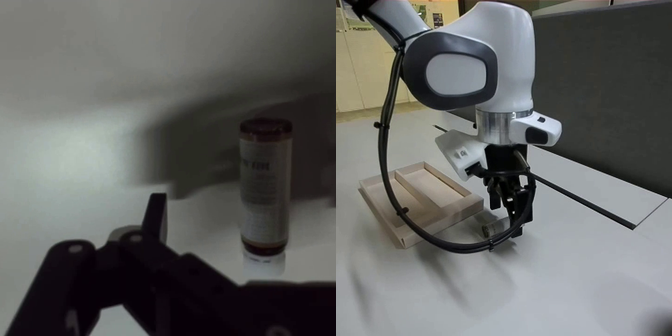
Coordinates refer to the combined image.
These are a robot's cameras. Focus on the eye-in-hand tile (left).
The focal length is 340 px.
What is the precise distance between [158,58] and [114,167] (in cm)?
5.8

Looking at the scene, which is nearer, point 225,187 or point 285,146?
point 285,146

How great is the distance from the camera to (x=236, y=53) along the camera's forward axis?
0.15 m

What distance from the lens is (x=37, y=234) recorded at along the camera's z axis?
0.631ft

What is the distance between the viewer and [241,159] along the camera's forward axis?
0.518 feet

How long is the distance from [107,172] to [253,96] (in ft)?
0.27

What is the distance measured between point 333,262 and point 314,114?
0.09 meters

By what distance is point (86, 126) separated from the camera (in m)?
0.17

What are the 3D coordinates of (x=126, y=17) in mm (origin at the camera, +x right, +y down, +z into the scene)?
(-18, -66, 152)

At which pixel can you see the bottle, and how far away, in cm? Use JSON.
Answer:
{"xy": [266, 191], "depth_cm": 15.2}

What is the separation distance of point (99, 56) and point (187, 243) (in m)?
0.10

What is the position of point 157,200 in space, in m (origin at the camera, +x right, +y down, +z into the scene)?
(-0.005, 0.014, 0.149)

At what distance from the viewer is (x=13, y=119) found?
0.17 meters

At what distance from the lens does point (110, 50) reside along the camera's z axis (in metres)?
0.16

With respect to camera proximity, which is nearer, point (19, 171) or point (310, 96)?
point (310, 96)

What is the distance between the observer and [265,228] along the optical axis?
158 mm

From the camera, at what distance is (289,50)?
5.96 inches
